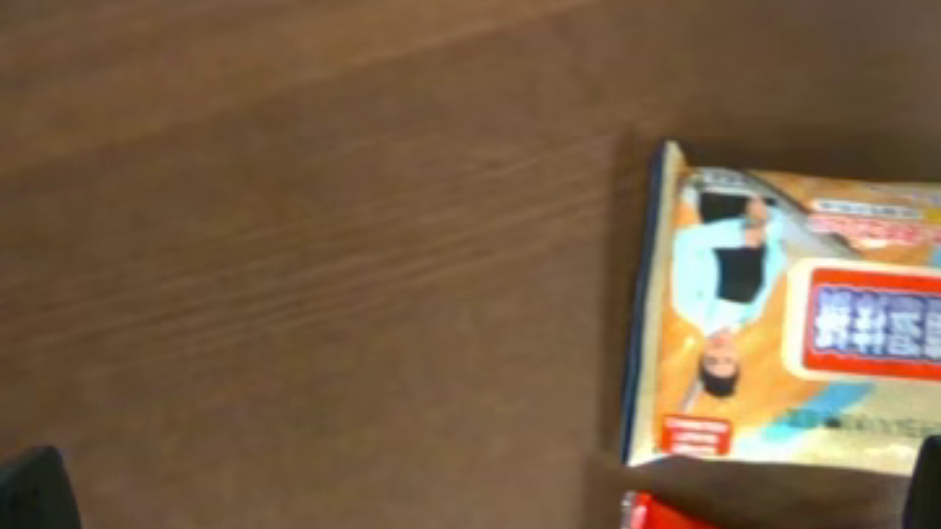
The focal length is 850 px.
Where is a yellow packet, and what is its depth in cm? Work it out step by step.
Location: (874, 316)
Edges: (892, 473), (918, 185)
Apparent size = √((918 − 892)² + (473 − 185)²) = 289 px
Physical size ≈ 11.9 cm
Distance from the camera = focal length × physical size ÷ apparent size = 850 × 11.9 ÷ 289 = 35.0 cm
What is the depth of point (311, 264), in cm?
38.1
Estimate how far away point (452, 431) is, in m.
0.373
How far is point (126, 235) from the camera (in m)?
0.384
